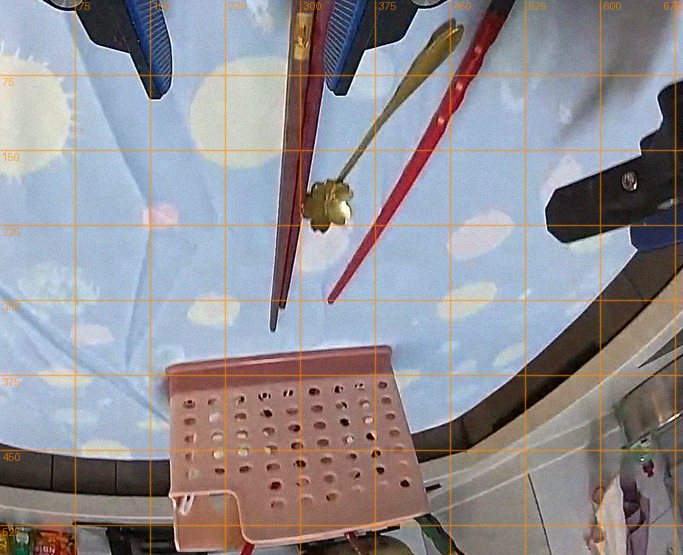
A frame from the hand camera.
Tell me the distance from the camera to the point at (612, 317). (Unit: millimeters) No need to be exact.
Looks like 572 millimetres.
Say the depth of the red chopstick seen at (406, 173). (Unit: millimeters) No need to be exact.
Roughly 226 millimetres from the viewpoint.
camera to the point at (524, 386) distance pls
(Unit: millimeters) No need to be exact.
744 millimetres or so.
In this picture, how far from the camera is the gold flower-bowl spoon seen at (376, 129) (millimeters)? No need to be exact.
I'd say 199 millimetres.
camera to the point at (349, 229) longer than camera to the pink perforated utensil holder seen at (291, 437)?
Nope.
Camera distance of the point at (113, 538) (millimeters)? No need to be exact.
Roughly 785 millimetres from the viewpoint.
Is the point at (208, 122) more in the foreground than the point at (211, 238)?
Yep.
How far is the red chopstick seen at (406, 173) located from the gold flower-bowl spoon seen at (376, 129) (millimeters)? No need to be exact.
It comes to 34 millimetres.
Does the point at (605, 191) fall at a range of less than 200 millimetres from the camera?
Yep.
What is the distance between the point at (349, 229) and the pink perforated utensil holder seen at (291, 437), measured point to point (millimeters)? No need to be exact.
Somewhere around 162 millimetres.
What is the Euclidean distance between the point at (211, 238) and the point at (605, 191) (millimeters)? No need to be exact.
It comes to 183 millimetres.
